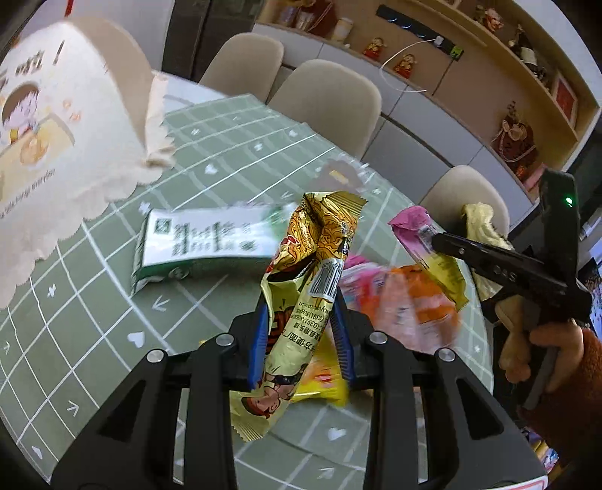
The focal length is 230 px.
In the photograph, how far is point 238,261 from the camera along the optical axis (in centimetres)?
18.5

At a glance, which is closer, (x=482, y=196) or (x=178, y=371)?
(x=178, y=371)

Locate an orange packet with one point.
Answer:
(418,301)

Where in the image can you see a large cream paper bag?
(56, 124)

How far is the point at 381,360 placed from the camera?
67 mm

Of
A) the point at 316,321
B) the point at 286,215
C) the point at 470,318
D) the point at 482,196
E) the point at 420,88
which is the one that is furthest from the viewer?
the point at 420,88

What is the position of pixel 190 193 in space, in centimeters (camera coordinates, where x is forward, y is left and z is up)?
(24.1, 12.4, 5.4)

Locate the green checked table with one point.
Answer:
(94, 301)

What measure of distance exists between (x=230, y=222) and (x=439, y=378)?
0.189m

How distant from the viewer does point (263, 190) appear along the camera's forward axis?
0.286m

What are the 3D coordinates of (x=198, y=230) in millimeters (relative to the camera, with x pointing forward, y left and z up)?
(187, 87, 9)

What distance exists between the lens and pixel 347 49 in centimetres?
74.3

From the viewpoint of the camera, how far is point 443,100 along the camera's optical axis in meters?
0.873

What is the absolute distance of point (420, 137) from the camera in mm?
841

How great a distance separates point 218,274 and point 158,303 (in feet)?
0.200

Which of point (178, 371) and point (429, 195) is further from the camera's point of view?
point (429, 195)

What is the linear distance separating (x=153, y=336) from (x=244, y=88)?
1.109 m

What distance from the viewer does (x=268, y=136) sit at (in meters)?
0.373

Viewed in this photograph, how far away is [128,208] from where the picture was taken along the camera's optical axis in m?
0.198

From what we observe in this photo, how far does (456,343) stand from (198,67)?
5.791 feet
